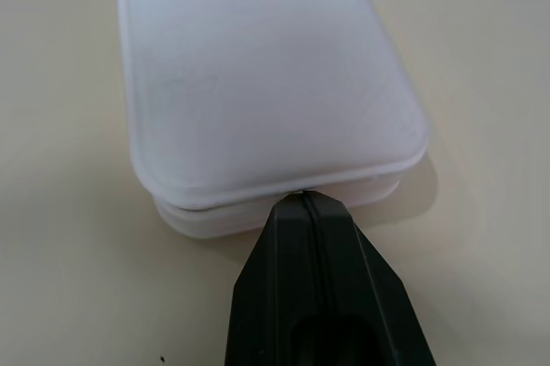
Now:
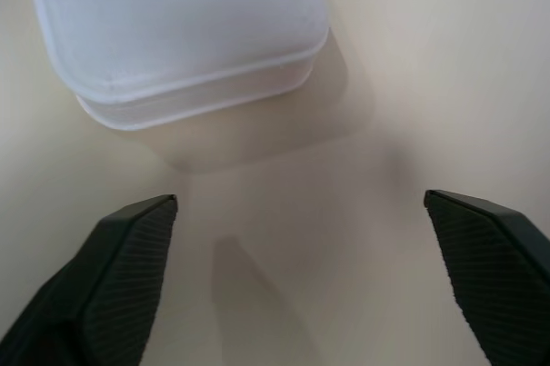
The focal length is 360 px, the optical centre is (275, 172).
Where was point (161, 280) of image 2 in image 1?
on the gripper
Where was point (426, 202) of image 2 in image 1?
on the gripper
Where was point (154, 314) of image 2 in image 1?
on the gripper
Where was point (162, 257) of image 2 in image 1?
on the gripper
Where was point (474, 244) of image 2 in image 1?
on the gripper
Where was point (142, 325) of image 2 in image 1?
on the gripper
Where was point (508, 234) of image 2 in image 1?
on the gripper
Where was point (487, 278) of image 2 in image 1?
on the gripper
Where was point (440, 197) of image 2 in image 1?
on the gripper
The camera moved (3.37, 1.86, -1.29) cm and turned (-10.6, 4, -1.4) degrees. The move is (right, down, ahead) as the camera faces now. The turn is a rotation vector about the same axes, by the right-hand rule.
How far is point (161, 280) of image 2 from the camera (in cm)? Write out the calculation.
Same point in image 1: it moves with the camera, so can't triangulate
Estimated depth ≈ 8.6 cm
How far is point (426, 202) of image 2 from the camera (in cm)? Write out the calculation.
Same point in image 1: it moves with the camera, so can't triangulate
Estimated depth ≈ 10.1 cm
